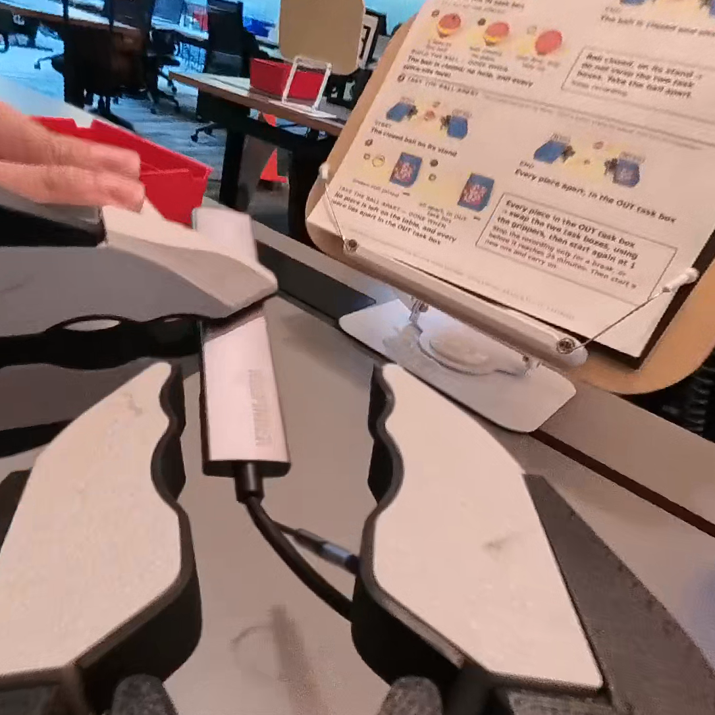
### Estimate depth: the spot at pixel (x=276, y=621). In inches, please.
10.1 inches

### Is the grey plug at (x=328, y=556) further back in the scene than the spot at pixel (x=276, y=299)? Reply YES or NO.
NO

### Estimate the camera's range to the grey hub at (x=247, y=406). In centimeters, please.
13.3 centimeters

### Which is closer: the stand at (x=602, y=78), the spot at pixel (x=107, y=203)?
the spot at pixel (x=107, y=203)

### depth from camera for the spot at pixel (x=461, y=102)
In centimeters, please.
48.0 centimeters

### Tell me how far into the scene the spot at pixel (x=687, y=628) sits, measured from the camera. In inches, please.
13.8 inches

